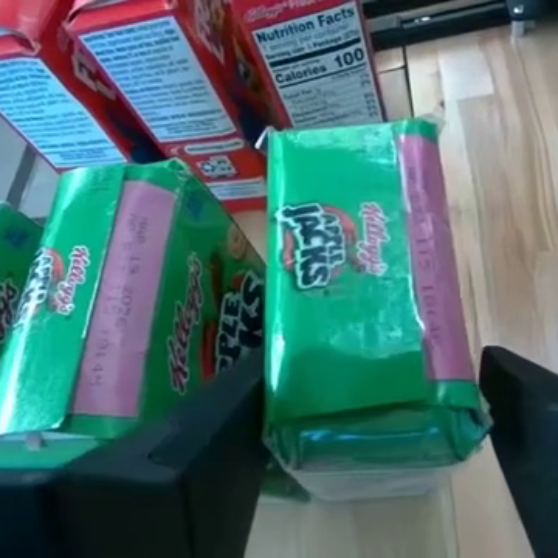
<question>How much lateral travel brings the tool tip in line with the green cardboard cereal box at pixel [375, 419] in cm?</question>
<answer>Left 0.4 cm</answer>
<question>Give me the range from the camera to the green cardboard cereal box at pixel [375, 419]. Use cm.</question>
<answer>Approximately 8.3 cm</answer>
